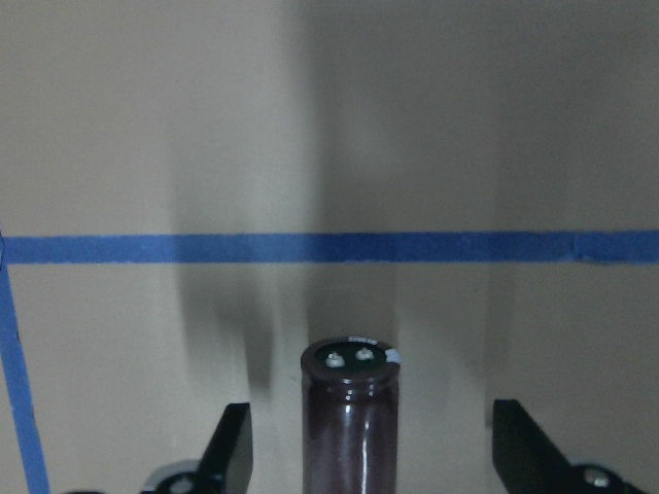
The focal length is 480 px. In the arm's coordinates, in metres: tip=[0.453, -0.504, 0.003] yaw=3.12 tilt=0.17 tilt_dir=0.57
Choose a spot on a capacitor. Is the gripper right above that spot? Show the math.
Capacitor: pixel (348, 373)
Spot straight below the gripper: (369, 419)
Gap right in the picture ≈ -0.006 m
Gap up in the picture ≈ 0.024 m
Picture right, in the arm's axes = (cos(yaw), sin(yaw)) = (cos(3.12), sin(3.12)) = (-1.000, 0.022)
Picture up, in the arm's axes = (-sin(yaw), cos(yaw)) = (-0.022, -1.000)
Move = gap right * picture right + gap up * picture up = -0.006 * (-1.000, 0.022) + 0.024 * (-0.022, -1.000) = (0.005, -0.024) m
New position = tip + move = (0.453, -0.504) + (0.005, -0.024) = (0.458, -0.528) m
Length of the move = sqrt(0.005^2 + (-0.024)^2) = 0.025 m
Lined up (within 0.02 m)? 0.025 >= 0.02, so no
